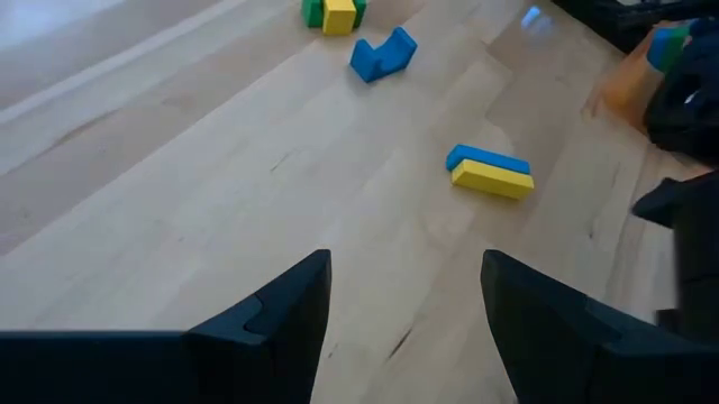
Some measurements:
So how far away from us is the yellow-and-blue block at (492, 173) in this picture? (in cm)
33 cm
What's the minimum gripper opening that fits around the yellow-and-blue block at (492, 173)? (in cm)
4 cm
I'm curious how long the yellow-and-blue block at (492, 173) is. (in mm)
82 mm
